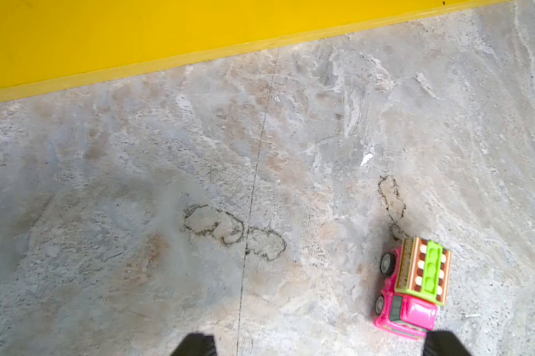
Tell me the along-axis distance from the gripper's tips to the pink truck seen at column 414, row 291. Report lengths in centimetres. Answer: 7.8 centimetres.
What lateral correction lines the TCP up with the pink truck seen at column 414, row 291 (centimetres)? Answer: Right by 5.0 centimetres.
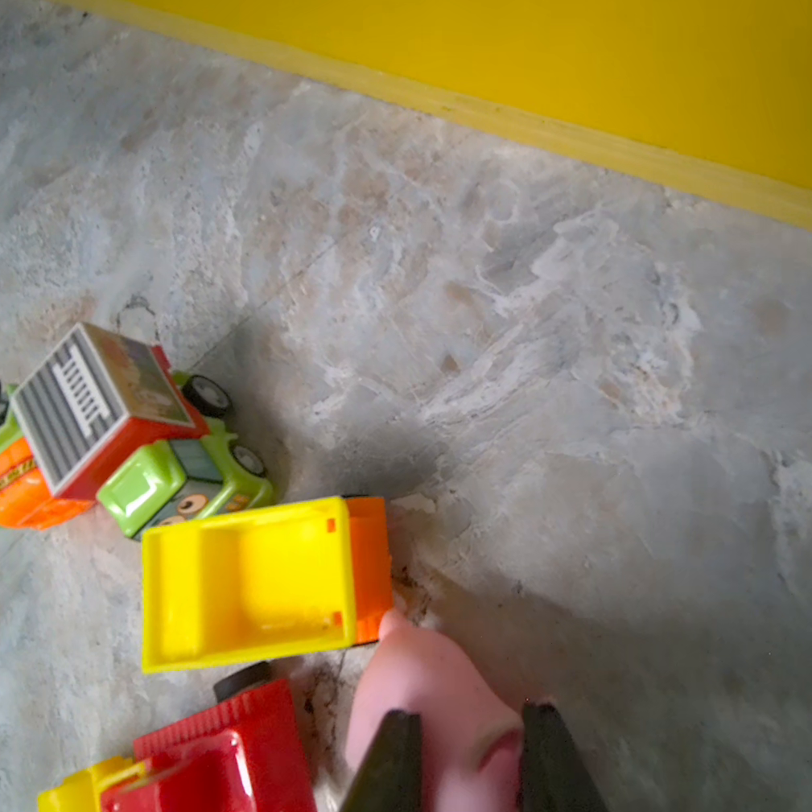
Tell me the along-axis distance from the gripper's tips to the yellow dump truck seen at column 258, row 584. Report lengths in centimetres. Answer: 2.1 centimetres.
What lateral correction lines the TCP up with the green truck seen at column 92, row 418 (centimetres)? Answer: Left by 7.9 centimetres.
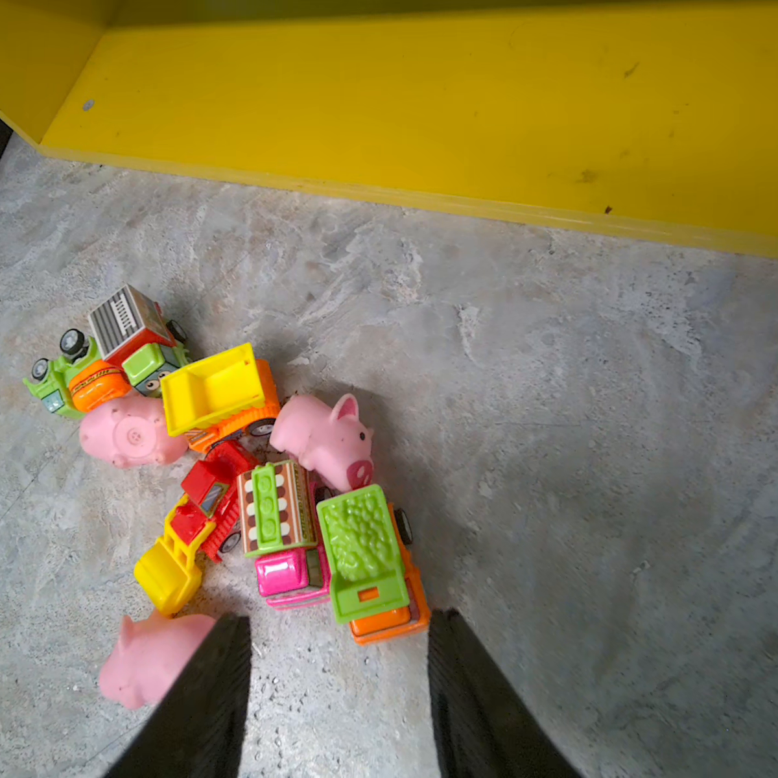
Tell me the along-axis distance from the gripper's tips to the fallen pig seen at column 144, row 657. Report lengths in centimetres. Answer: 3.8 centimetres.
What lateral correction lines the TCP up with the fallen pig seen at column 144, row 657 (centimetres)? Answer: Left by 6.9 centimetres.
